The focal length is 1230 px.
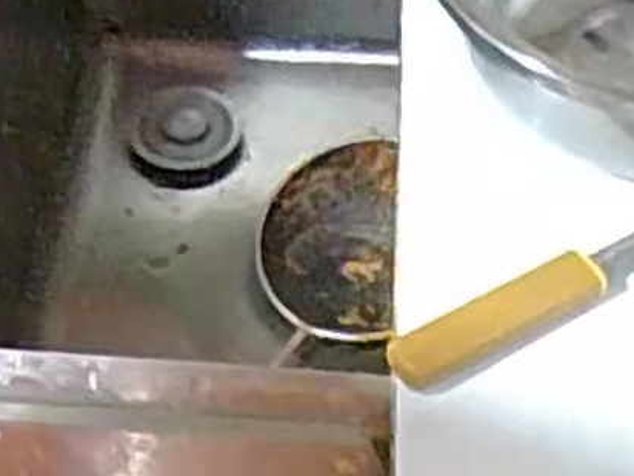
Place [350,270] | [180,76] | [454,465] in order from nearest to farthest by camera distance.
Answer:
[454,465] < [350,270] < [180,76]

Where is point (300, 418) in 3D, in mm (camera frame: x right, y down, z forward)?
(-7, 78, 533)

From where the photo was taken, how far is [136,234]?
91.6 centimetres

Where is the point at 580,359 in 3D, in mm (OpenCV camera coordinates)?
(106, 50, 513)

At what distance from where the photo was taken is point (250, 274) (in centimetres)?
89.6

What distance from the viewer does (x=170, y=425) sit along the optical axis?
53.0 cm

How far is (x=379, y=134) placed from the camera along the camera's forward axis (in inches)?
36.03

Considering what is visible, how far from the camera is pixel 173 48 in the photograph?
3.231 ft

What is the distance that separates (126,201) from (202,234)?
0.222 ft

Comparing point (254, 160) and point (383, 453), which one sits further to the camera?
point (254, 160)

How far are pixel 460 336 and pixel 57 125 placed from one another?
48.8cm

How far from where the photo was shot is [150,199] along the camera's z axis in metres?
0.925

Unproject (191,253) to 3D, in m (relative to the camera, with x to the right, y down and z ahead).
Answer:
(-0.092, 0.011, 0.898)

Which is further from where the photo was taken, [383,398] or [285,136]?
[285,136]

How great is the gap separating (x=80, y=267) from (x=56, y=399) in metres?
0.387

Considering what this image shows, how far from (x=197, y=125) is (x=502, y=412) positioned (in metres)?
0.499

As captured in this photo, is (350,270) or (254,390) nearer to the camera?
(254,390)

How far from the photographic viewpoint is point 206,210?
3.022 feet

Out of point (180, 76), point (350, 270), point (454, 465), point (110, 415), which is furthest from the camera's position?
point (180, 76)

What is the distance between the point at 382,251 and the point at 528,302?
373 millimetres

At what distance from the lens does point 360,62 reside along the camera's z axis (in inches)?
38.05

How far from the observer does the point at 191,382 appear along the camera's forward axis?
1.777 feet

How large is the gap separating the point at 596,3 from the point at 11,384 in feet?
1.150
